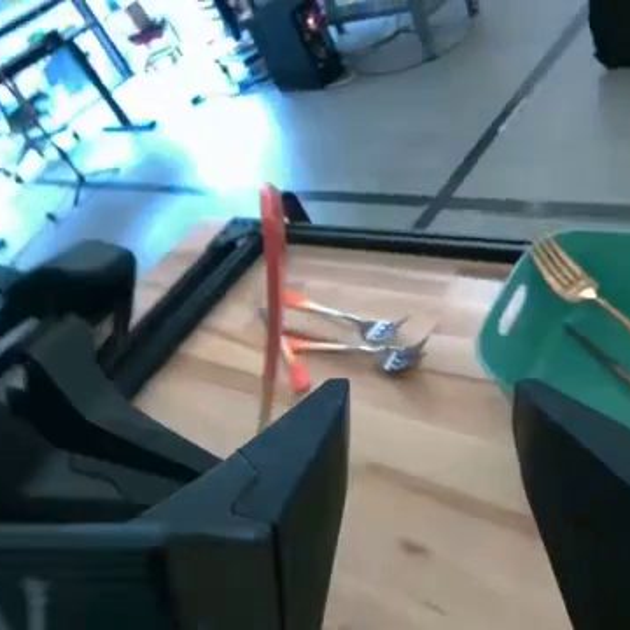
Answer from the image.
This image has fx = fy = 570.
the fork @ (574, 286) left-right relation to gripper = Right.
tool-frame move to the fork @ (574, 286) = Right by 5.0 inches, then down by 3.0 inches, then forward by 12.1 inches.
